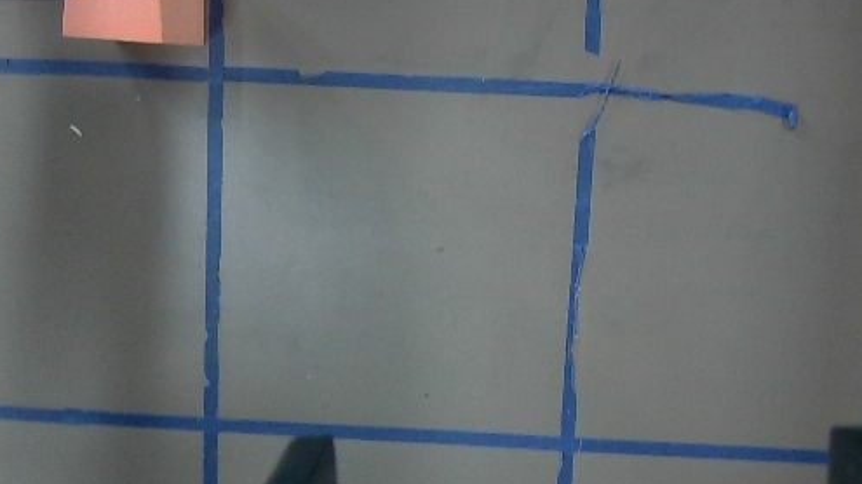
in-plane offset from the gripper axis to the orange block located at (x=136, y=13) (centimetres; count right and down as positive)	(-23.2, -11.0)
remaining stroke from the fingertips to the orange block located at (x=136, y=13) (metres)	0.311
